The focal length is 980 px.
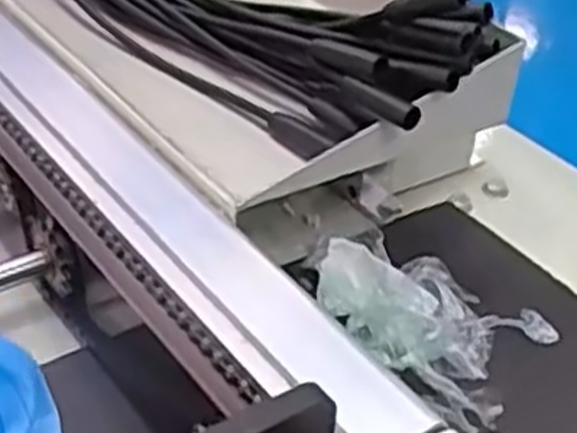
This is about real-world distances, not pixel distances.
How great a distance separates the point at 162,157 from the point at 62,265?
3.56 inches

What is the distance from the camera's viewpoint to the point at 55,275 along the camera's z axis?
0.541 metres

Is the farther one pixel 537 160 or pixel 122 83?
pixel 537 160

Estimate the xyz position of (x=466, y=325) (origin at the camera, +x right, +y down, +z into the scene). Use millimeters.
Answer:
(98, 60, 540)

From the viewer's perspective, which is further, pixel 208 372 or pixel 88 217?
pixel 88 217

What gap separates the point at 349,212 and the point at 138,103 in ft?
0.591

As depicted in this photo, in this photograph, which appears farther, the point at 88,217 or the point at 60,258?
the point at 60,258

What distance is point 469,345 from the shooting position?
1.769ft

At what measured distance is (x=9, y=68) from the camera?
1.764 feet

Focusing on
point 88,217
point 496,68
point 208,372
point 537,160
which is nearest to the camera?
point 208,372

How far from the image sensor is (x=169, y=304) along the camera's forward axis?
0.421m

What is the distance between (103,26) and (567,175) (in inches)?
13.71

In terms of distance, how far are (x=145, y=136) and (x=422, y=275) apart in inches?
6.69

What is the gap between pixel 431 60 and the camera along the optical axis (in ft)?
1.626

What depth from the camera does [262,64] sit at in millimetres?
548

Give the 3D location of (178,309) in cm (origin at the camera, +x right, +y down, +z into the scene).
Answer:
(-4.7, 4.0, 41.8)

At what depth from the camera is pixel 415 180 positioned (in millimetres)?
675

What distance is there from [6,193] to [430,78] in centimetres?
25.2

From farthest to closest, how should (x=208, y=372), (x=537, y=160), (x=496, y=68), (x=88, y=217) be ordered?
(x=537, y=160), (x=496, y=68), (x=88, y=217), (x=208, y=372)

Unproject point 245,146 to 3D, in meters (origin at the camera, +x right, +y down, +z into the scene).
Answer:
(-0.022, -0.036, 0.506)

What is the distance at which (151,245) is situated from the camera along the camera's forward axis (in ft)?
1.442

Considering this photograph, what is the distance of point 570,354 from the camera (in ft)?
1.806

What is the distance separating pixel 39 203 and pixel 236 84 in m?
0.126
